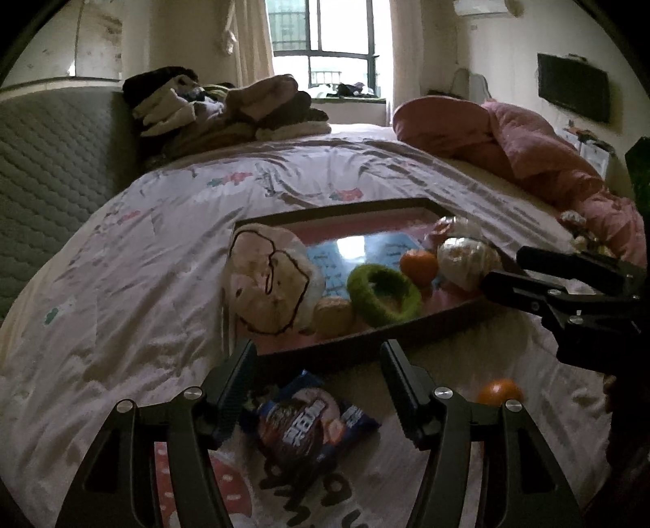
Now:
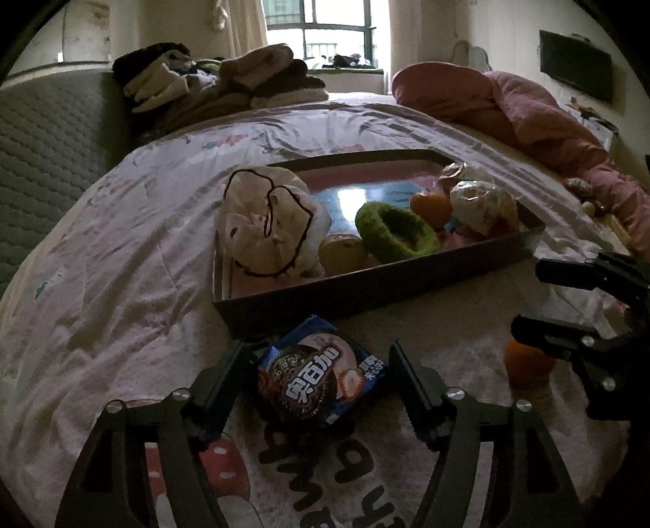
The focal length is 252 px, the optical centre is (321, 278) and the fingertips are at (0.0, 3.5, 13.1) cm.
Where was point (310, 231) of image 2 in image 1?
[307, 293]
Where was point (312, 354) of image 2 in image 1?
[303, 407]
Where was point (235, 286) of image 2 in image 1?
[240, 340]
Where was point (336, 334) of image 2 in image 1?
[323, 388]
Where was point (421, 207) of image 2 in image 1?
[409, 267]
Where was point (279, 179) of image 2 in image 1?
[279, 242]
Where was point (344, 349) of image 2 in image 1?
[329, 402]
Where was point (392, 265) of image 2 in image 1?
[375, 331]
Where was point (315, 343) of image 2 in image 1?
[306, 397]
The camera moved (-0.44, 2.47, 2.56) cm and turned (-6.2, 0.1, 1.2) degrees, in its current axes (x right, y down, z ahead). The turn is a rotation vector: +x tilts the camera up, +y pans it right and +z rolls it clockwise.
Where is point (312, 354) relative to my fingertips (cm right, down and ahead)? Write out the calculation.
Match in image 1: (303, 407)
Lens distortion: too large to triangulate
Estimated depth ≈ 11.3 cm
Right of the camera = (x - centre x) * depth / focal length = (312 - 321) * 11.3 / 252 = -0.4 cm
Down from the camera = (y - centre y) * depth / focal length = (354 - 278) * 11.3 / 252 = 3.4 cm
From the fingertips = (right, down, depth) - fingertips = (-0.4, 3.4, 11.3) - (0.0, 3.5, 13.1) = (-0.4, -0.1, -1.8) cm
If I closed now, would that point be between the fingertips? yes
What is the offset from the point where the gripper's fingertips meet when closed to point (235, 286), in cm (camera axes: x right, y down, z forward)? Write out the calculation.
Match in image 1: (240, 340)
Lens distortion: too large to triangulate
Estimated depth ≈ 16.5 cm
Right of the camera ≈ -5.9 cm
Down from the camera ≈ 0.5 cm
From the fingertips = (right, down, depth) - fingertips = (-5.9, 0.5, 16.5) - (0.0, 3.5, 13.1) = (-5.9, -3.0, 3.4) cm
If I closed now, would that point be between the fingertips? no
